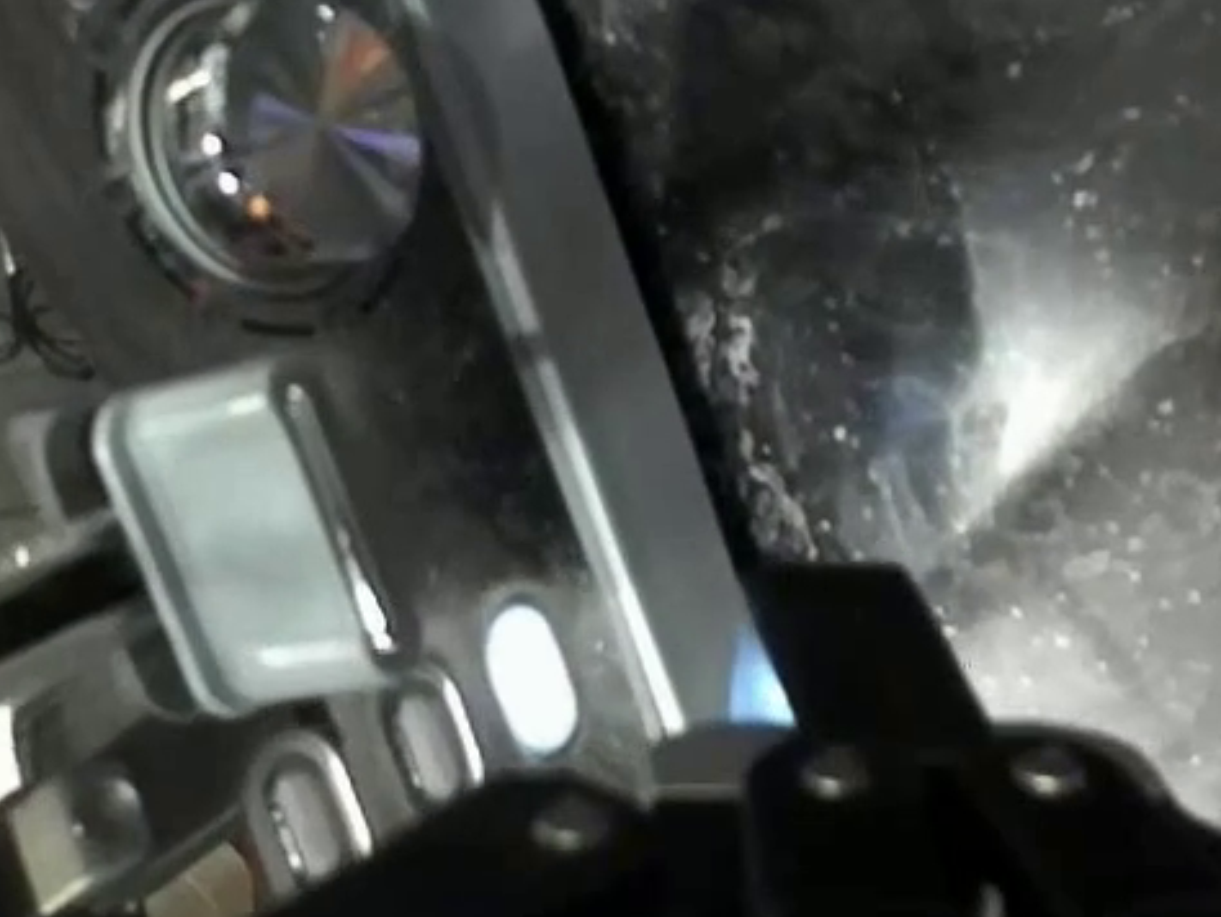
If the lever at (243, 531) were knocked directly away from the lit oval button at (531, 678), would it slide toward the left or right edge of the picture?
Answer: left
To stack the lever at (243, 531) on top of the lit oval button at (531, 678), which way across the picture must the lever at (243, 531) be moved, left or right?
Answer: right
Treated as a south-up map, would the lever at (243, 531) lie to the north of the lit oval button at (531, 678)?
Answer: no
